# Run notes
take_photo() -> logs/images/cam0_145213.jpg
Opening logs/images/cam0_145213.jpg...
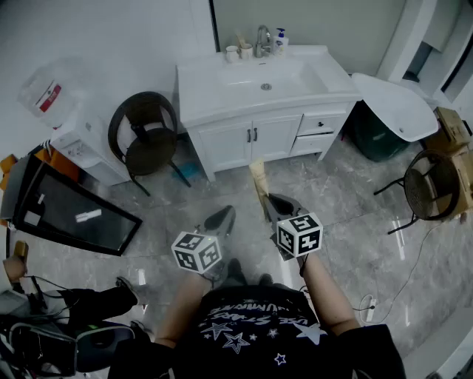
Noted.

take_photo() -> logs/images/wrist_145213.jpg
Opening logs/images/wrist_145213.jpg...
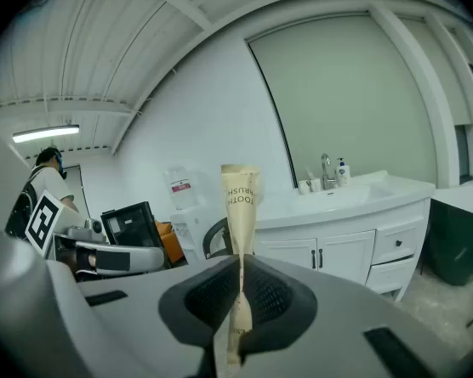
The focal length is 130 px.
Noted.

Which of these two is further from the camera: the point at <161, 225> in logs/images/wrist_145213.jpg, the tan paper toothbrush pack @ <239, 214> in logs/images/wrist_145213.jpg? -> The point at <161, 225> in logs/images/wrist_145213.jpg
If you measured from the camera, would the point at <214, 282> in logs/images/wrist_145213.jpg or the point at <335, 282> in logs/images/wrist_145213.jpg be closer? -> The point at <335, 282> in logs/images/wrist_145213.jpg
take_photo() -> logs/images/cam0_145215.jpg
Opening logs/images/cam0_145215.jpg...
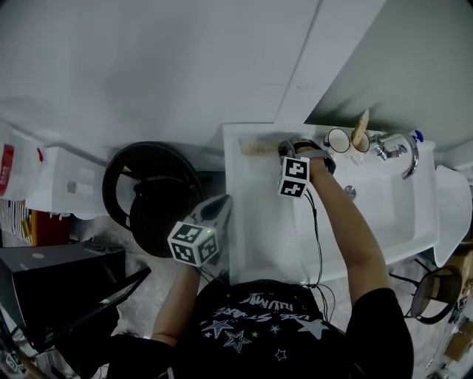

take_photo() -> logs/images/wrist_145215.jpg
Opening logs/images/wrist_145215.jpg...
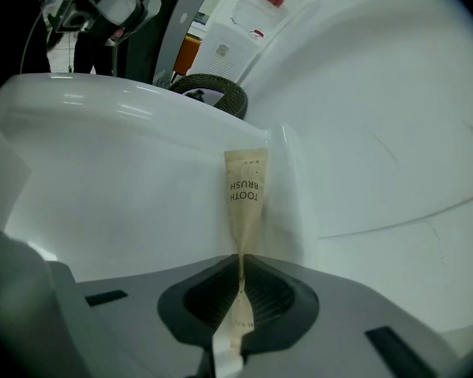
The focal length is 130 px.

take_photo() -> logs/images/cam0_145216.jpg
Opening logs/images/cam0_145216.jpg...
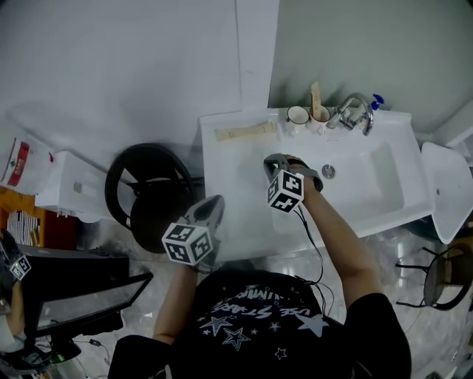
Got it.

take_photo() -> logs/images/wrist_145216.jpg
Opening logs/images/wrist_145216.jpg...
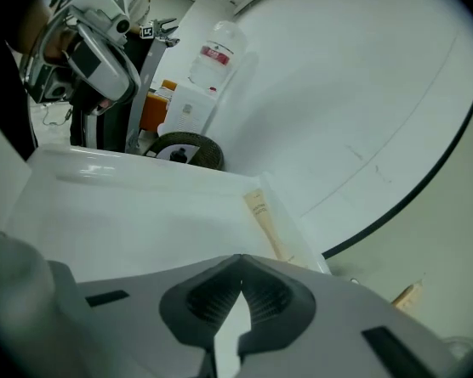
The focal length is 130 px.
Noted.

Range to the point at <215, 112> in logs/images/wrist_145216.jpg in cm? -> 84.0 centimeters
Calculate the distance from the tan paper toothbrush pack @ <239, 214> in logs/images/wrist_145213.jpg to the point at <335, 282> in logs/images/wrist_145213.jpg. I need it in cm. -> 9.3 centimeters
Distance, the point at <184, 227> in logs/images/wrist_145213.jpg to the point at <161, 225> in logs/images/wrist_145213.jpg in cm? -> 78.8 centimeters
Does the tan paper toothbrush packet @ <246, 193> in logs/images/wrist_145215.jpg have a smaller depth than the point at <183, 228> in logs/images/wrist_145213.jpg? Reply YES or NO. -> YES
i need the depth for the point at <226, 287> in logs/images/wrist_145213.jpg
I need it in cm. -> 9.1 centimeters
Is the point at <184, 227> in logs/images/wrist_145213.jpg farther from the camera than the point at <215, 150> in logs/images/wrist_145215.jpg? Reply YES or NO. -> YES
